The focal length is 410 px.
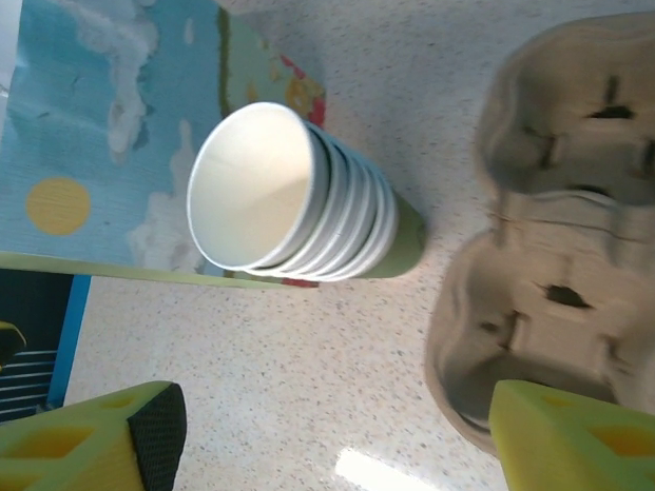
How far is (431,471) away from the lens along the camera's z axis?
1.056 feet

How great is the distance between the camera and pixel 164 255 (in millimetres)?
266

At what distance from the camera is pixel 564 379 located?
201 mm

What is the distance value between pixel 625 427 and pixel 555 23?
352 mm

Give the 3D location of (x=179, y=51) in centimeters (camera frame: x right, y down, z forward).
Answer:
(-10.0, -13.2, 27.8)

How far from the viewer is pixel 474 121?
34.6cm

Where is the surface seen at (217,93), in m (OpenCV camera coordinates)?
(-0.082, -0.114, 0.307)

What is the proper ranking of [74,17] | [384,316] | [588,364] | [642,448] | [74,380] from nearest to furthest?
1. [642,448]
2. [588,364]
3. [74,17]
4. [384,316]
5. [74,380]

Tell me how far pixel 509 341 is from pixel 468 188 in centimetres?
15.7

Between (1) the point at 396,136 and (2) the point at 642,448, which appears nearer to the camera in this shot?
(2) the point at 642,448

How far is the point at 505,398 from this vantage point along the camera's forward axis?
8.5 cm

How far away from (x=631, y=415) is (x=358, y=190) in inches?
6.70

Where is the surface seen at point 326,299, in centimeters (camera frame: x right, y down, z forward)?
(-0.1, 5.2, 40.0)

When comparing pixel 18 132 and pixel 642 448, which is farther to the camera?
pixel 18 132

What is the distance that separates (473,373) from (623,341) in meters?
0.070

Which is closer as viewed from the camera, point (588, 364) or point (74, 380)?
point (588, 364)

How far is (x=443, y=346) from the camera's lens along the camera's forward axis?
20.6cm

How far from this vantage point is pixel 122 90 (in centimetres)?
24.2

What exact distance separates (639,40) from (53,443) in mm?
263

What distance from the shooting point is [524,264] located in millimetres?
207

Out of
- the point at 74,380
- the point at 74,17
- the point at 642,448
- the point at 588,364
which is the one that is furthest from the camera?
the point at 74,380

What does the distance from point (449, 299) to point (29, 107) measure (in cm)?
23.1

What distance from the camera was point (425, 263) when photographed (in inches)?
13.80
